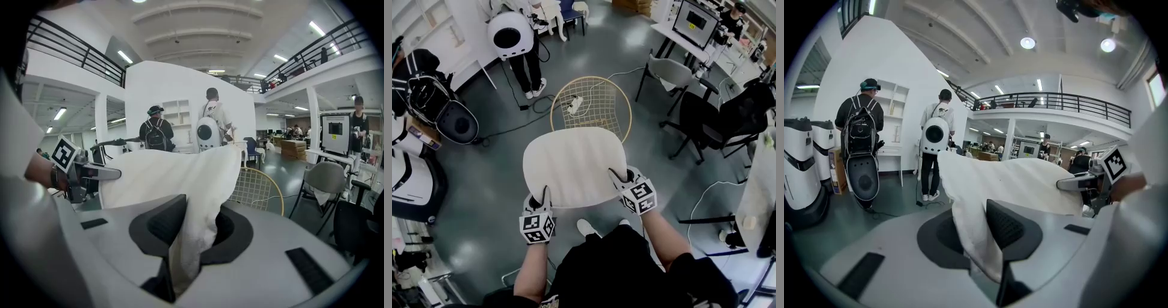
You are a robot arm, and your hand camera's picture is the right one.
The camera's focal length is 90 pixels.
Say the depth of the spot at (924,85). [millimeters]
It's about 1658 mm away.
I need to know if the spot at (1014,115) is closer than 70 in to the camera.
No.
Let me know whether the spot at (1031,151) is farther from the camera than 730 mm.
Yes.
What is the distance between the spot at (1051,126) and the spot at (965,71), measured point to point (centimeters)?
Straight line: 606.7 cm.
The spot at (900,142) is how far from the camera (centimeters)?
About 158.2 cm.
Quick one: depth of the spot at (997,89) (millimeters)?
Its depth is about 5461 mm.
